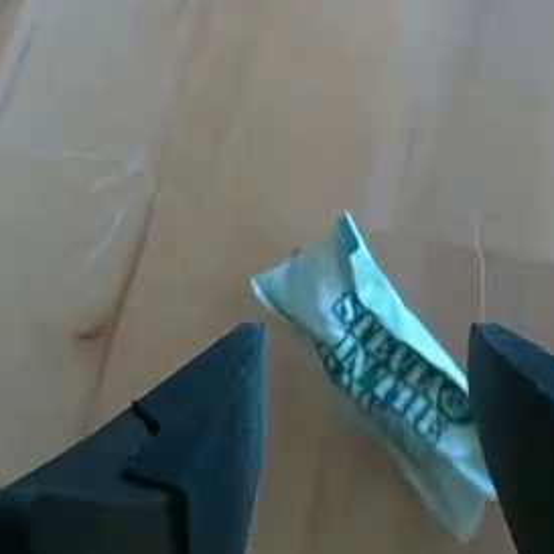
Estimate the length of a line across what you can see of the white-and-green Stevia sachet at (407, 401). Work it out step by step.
Actual size: about 5.6 cm
Endpoints: (302, 254), (484, 508)
Apparent size = sqrt((484 - 302)^2 + (508 - 254)^2) = 312 px
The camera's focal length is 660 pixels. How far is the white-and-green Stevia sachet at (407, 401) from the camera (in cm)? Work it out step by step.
Depth = focal length * actual size / apparent size = 660 * 5.6 / 312 = 11.8 cm
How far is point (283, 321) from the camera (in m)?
0.130
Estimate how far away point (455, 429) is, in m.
0.117
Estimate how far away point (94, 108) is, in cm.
14.7
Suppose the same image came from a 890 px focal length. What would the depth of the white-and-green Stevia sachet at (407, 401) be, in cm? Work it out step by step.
Depth = focal length * actual size / apparent size = 890 * 5.6 / 312 = 16.0 cm
